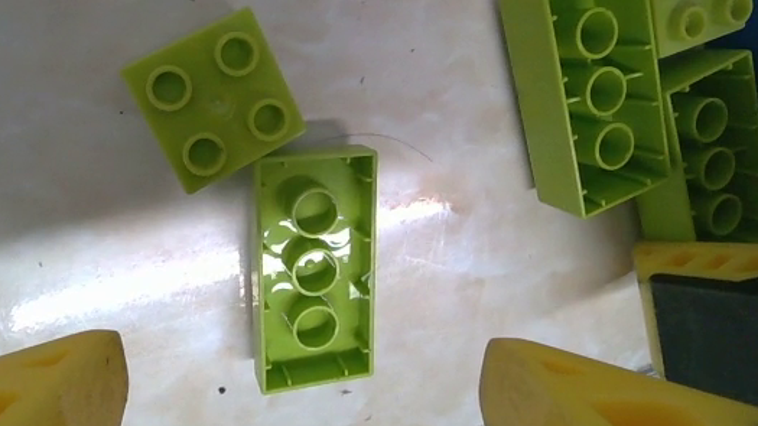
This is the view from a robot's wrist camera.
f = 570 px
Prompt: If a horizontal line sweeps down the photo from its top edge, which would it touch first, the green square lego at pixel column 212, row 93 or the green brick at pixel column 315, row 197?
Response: The green square lego

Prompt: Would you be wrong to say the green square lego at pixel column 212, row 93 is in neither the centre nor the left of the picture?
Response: Yes

